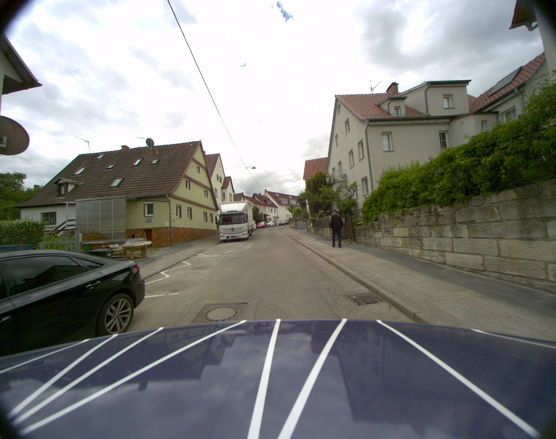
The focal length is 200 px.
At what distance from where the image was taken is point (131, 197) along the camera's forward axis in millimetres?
15654

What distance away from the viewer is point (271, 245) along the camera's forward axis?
13.3 m

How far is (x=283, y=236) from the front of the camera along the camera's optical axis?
20.0 metres

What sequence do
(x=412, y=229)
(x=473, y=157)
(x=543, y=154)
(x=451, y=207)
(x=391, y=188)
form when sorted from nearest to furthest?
(x=543, y=154), (x=473, y=157), (x=451, y=207), (x=412, y=229), (x=391, y=188)

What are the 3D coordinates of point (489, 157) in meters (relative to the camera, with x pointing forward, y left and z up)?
(3.53, -3.80, 1.16)

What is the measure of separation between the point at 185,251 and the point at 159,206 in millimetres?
5554

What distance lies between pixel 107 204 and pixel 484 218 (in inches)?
785

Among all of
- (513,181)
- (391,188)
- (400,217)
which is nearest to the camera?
(513,181)

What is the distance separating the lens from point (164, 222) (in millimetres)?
15493

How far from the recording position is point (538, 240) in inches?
118

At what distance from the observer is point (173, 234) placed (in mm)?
15929

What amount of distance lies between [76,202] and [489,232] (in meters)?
22.4

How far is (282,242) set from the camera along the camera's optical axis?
562 inches

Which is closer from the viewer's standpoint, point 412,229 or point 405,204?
point 412,229

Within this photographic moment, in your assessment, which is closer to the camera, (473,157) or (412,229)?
(473,157)

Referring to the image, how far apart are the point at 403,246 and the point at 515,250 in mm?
2841

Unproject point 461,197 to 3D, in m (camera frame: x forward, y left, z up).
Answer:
(4.45, -4.16, 0.55)

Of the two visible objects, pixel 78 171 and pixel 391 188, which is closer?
pixel 391 188

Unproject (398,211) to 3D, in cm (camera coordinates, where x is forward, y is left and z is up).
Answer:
(655, -401, 34)

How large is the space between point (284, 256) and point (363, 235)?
3.71 m

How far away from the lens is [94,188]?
17.4 m

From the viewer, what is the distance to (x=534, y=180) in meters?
2.90

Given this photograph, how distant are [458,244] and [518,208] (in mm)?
1343
